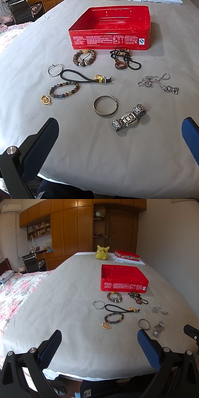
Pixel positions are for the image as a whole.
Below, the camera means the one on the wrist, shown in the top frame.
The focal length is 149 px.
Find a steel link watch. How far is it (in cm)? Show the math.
Position in the image: (129, 121)
Opposite edges: (114, 129), (145, 108)
Span in the image = √((145 - 114)² + (129 - 108)²) = 37 px
Real span ≈ 6.8 cm
Distance from the camera = focal length × real span / span in the image = 149 × 6.8 / 37 = 27.4 cm
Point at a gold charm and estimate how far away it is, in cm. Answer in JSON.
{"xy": [83, 78], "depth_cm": 35.8}
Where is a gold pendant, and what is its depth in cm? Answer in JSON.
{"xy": [46, 100], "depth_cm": 31.0}
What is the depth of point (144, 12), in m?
0.56
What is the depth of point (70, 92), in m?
0.32
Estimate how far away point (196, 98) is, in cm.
29.6
